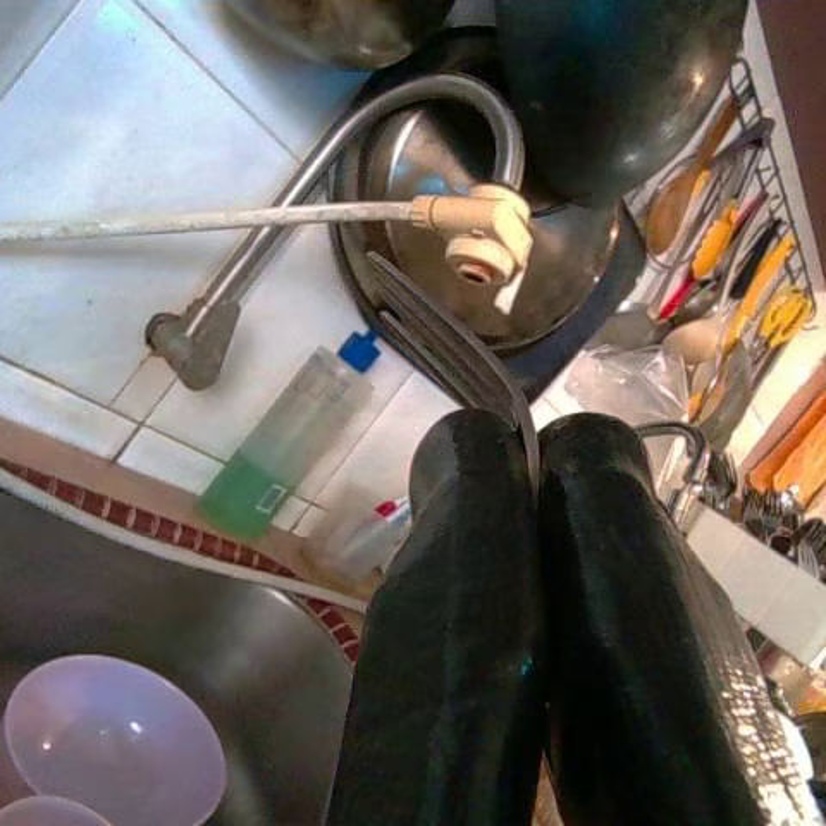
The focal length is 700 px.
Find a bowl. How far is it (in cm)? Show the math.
Position in the image: (98, 732)
Edge pixels: (1, 725), (222, 756)
Size in pixels = √((222 - 1)² + (756 - 725)²) = 223 px
Actual size ≈ 14.2 cm
Depth = focal length · actual size / size in pixels = 700 · 14.2 / 223 = 44.6 cm
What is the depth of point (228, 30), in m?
0.448
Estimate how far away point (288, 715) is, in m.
0.546
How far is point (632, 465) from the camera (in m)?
0.087
